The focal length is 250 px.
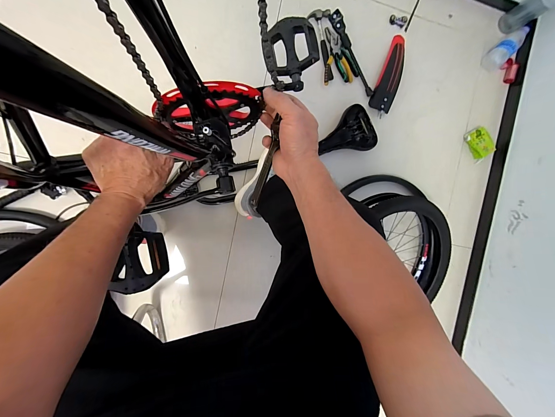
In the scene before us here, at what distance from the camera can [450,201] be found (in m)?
1.01

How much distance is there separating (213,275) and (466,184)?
3.377 ft

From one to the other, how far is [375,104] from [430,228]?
0.49m

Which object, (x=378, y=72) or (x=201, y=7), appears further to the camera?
(x=378, y=72)

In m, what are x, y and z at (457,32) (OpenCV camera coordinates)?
(0.661, -0.647, 0.937)

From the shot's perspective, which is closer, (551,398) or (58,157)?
(58,157)

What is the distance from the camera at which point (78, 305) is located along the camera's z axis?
232 millimetres

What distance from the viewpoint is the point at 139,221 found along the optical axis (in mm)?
690

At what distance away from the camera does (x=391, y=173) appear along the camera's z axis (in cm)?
92.4

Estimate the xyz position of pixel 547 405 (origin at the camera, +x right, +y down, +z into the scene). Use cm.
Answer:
(77.3, 56.2, 72.9)

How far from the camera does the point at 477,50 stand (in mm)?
952

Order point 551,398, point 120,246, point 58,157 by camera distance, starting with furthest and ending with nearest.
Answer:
point 551,398, point 58,157, point 120,246

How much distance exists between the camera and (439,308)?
1002mm

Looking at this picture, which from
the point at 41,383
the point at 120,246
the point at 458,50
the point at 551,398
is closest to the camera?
the point at 41,383

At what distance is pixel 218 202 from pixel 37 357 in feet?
2.22

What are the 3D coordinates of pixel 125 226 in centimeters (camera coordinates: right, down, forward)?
(-18.2, 2.2, 30.6)

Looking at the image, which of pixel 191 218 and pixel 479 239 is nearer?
pixel 191 218

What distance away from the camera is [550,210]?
80.0 centimetres

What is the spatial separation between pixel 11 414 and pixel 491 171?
4.382 ft

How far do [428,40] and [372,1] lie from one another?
24.5 cm

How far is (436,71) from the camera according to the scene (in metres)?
0.92

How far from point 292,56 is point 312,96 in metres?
0.50

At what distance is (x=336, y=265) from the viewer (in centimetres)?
31.1
